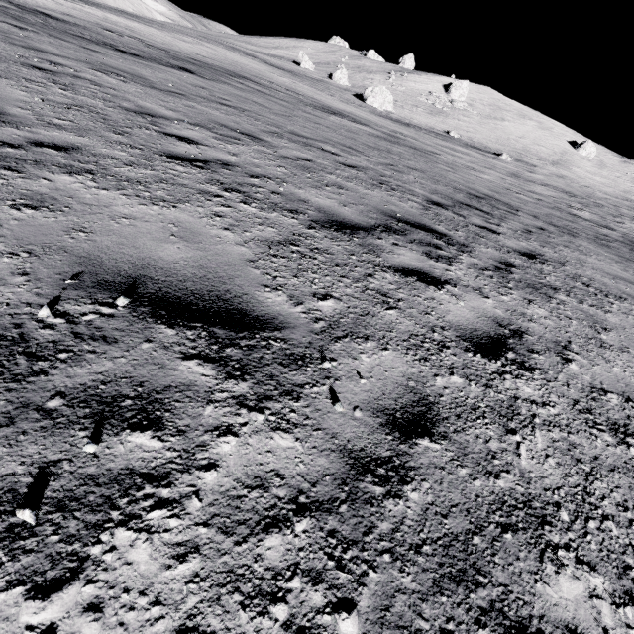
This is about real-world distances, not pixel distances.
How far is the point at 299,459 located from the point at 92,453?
775mm

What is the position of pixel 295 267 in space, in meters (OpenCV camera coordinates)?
(-0.18, -0.42, 2.69)

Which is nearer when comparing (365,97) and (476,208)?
(476,208)

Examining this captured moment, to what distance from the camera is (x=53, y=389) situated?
1.28 meters

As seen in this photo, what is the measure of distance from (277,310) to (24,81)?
581cm

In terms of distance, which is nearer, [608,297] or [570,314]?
[570,314]

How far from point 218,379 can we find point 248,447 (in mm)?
379

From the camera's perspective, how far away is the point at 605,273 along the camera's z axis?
664 centimetres

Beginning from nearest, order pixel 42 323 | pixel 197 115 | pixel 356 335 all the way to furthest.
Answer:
pixel 42 323
pixel 356 335
pixel 197 115

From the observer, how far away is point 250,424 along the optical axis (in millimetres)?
1413

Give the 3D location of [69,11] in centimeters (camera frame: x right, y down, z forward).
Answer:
(-1304, -1612, 1672)

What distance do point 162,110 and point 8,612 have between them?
702cm

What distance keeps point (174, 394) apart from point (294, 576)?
842mm

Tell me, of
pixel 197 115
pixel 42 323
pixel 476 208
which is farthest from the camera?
pixel 476 208

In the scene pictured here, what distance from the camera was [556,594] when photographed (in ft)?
4.07

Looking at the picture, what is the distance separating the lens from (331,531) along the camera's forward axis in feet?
3.85

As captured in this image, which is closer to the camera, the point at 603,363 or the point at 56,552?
the point at 56,552

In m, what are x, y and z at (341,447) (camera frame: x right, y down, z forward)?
(0.11, 0.60, 1.46)

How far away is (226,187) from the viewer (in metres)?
3.68

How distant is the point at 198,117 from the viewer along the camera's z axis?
20.4ft

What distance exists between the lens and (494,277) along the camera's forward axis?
4105 mm

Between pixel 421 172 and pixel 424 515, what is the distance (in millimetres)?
10816

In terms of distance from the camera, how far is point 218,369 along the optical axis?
1602mm
